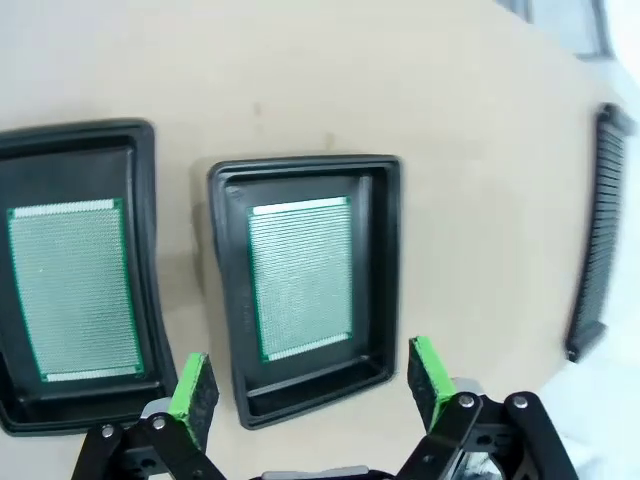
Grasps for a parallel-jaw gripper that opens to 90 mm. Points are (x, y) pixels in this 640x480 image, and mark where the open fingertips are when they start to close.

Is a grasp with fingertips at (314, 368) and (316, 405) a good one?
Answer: Yes

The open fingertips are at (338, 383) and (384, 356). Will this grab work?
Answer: No

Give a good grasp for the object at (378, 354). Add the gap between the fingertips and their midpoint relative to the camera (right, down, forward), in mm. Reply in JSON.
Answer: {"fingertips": [[204, 308], [248, 301]], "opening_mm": 30, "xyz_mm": [-62, 41, 235]}

